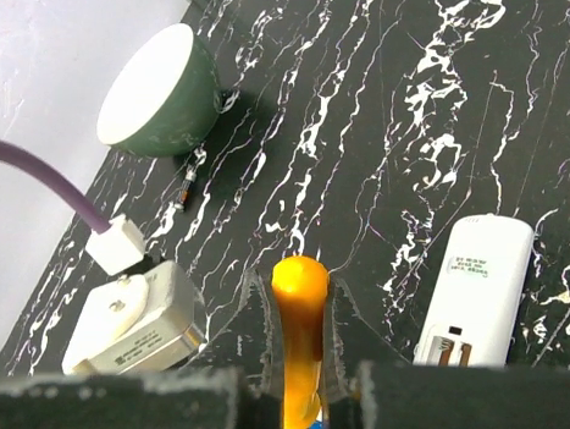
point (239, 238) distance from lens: 42.0 centimetres
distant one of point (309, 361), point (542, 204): point (542, 204)
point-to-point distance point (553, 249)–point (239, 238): 25.3 centimetres
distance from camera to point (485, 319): 23.2 centimetres
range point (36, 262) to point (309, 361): 65.3 centimetres
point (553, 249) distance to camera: 24.3 centimetres
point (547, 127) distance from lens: 27.7 centimetres
